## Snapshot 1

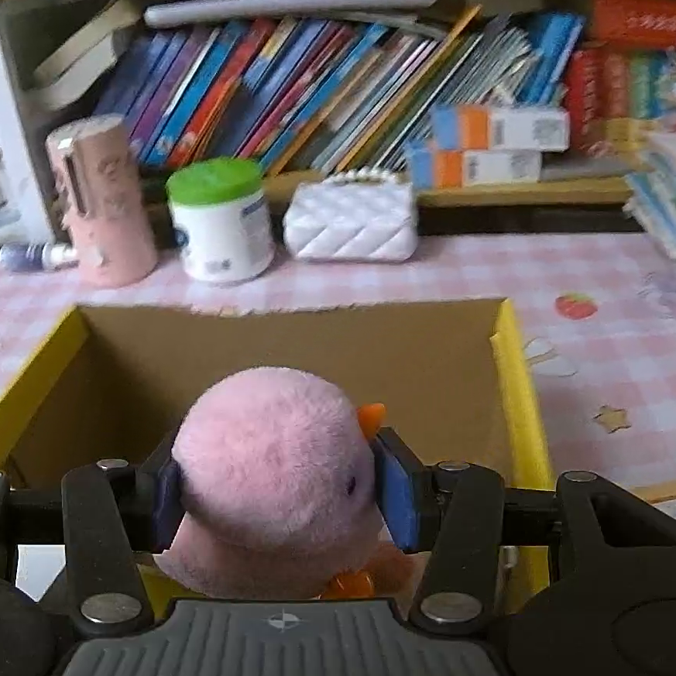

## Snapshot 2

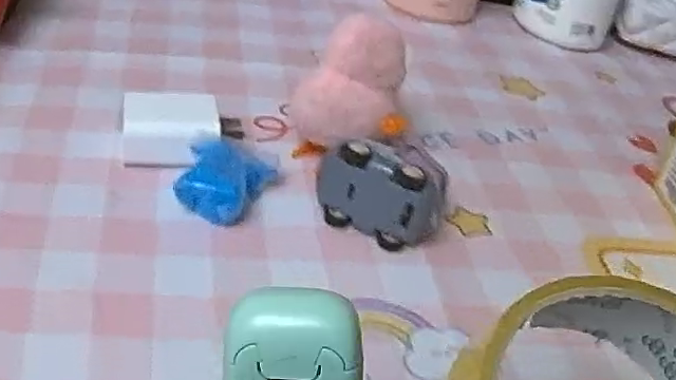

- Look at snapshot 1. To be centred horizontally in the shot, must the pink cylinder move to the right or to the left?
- right
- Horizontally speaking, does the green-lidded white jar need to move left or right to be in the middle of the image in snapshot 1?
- right
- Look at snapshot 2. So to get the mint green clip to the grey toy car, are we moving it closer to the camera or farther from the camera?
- farther
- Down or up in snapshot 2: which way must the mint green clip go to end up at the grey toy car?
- up
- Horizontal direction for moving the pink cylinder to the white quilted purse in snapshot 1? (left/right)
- right
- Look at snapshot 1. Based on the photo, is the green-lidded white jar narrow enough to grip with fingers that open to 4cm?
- no
